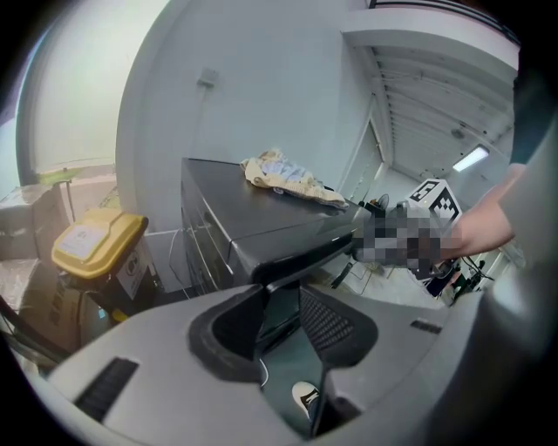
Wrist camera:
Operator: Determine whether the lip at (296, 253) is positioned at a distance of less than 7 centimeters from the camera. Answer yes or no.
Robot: no
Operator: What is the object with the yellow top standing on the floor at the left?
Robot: It looks like a bin with a yellow lid.
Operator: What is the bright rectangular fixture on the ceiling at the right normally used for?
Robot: It is normally used to light the room.
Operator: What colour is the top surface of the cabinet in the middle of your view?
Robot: Dark grey or black.
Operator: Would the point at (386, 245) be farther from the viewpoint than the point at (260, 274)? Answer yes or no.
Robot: yes
